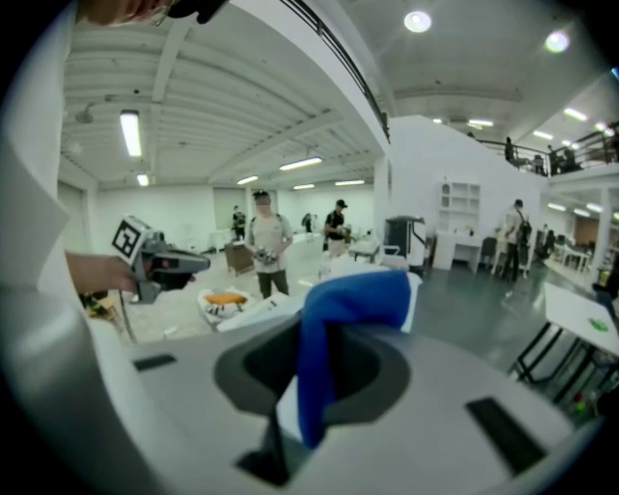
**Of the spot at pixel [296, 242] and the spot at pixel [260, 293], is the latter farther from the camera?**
No

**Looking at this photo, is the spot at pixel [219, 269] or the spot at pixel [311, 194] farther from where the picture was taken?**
The spot at pixel [311, 194]

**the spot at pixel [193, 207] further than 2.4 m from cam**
Yes

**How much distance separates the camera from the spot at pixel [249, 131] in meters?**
2.03 m

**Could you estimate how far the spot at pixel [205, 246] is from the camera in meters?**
5.21 m

